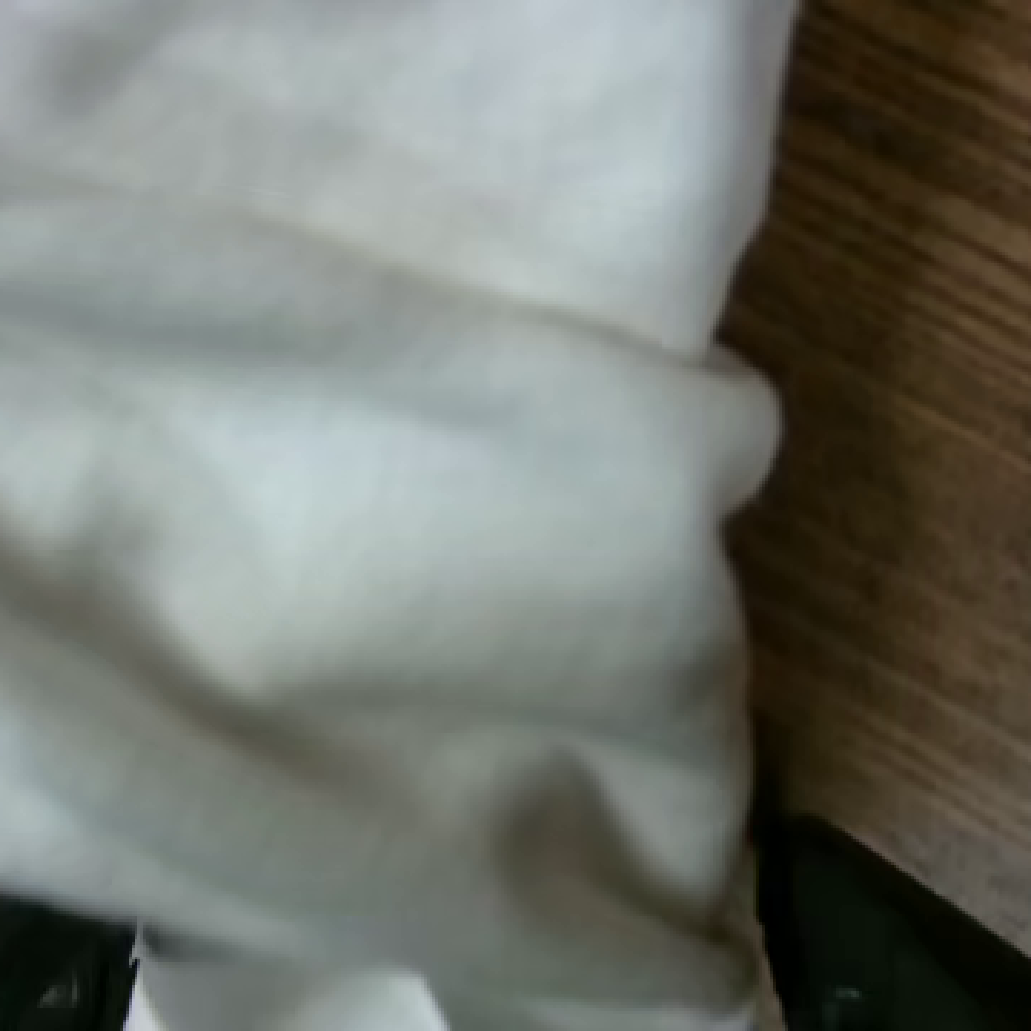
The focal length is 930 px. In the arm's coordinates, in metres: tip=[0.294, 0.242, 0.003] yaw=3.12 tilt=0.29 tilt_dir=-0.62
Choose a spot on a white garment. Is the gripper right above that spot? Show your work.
White garment: pixel (170, 431)
Where the gripper would land: (502, 772)
Offset right in the image ≈ -0.023 m
Offset up in the image ≈ 0.045 m
Image right, in the arm's axes = (cos(yaw), sin(yaw)) = (cos(3.12), sin(3.12)) = (-1.000, 0.022)
Image up, in the arm's axes = (-sin(yaw), cos(yaw)) = (-0.022, -1.000)
Move = offset right × image right + offset up × image up = -0.023 × (-1.000, 0.022) + 0.045 × (-0.022, -1.000) = (0.022, -0.046) m
Goal = tip + move = (0.294, 0.242) + (0.022, -0.046) = (0.316, 0.196) m
Length of the move = √(0.022² + (-0.046)²) = 0.051 m
Lined up (within 0.02 m)? 0.051 ≥ 0.02, so no
